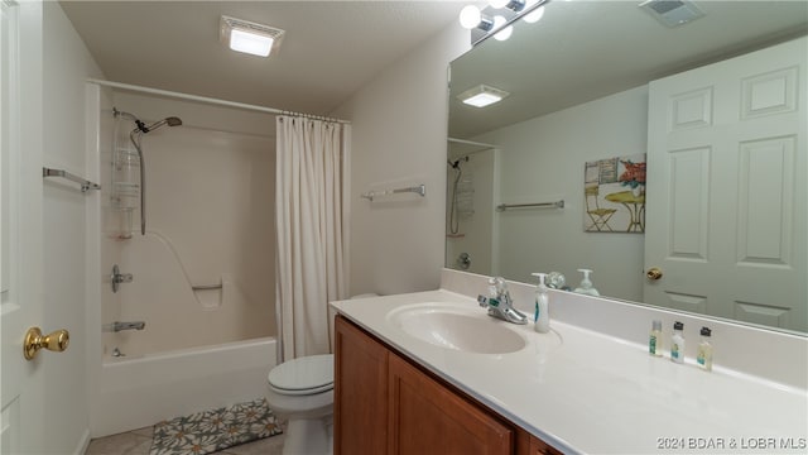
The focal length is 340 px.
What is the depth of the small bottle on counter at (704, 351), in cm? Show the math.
Endpoints: (704, 326), (704, 369)
Real span ≈ 10.1 cm
Span in the image = 369 - 326 = 43 px
Distance = focal length * real span / span in the image = 340 * 10.1 / 43 = 79.9 cm
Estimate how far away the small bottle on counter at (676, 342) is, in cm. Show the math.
Endpoints: (678, 321), (676, 362)
Real span ≈ 10.2 cm
Span in the image = sqrt((678 - 676)^2 + (362 - 321)^2) = 41 px
Distance = focal length * real span / span in the image = 340 * 10.2 / 41 = 84.6 cm
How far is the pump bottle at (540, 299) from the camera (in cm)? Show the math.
Endpoints: (540, 272), (541, 333)
Real span ≈ 19.3 cm
Span in the image = sqrt((541 - 540)^2 + (333 - 272)^2) = 61 px
Distance = focal length * real span / span in the image = 340 * 19.3 / 61 = 107.6 cm
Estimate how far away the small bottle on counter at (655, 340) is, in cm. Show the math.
Endpoints: (656, 320), (652, 355)
Real span ≈ 9.3 cm
Span in the image = sqrt((656 - 652)^2 + (355 - 320)^2) = 35 px
Distance = focal length * real span / span in the image = 340 * 9.3 / 35 = 90.3 cm
